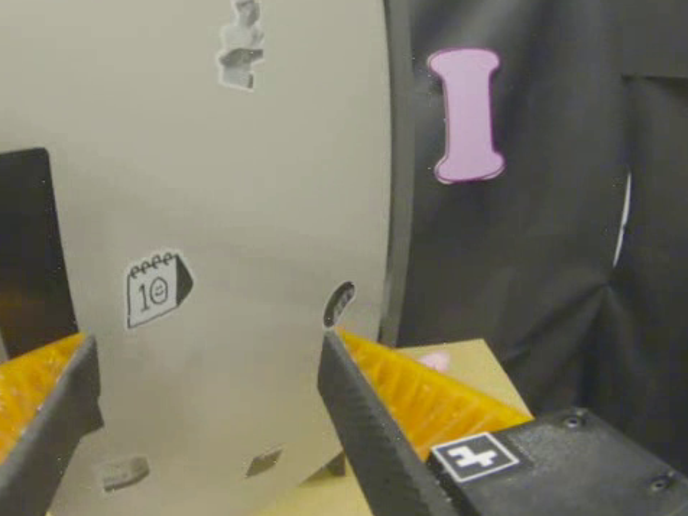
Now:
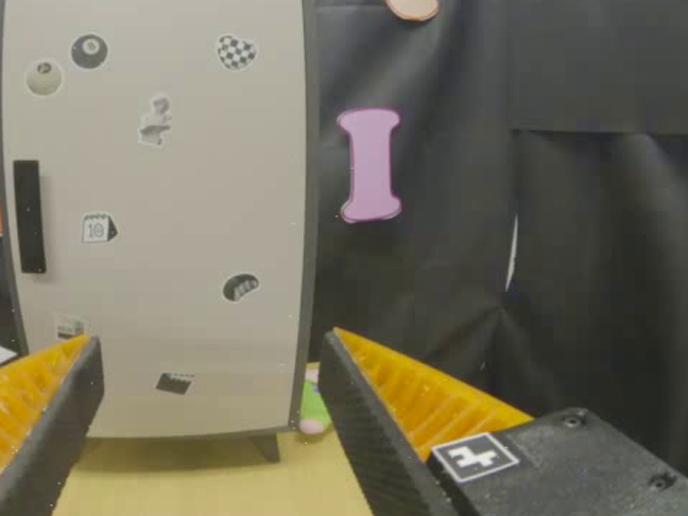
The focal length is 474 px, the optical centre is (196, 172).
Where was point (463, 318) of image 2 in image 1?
[565, 297]
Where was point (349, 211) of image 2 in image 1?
[444, 170]
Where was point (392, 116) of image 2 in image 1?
[490, 58]
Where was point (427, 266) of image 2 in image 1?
[532, 237]
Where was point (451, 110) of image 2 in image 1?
[555, 54]
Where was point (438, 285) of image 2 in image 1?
[543, 259]
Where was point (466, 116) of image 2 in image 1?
[571, 61]
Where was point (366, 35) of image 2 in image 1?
out of view
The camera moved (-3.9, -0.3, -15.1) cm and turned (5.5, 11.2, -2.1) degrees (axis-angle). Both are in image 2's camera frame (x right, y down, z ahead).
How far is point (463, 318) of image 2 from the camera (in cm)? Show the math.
In image 1: (565, 297)
Lens distortion: too large to triangulate
Depth by eye ≈ 118.9 cm
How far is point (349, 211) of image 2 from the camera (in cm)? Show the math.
In image 1: (444, 170)
Lens distortion: too large to triangulate
Depth by eye ≈ 115.2 cm
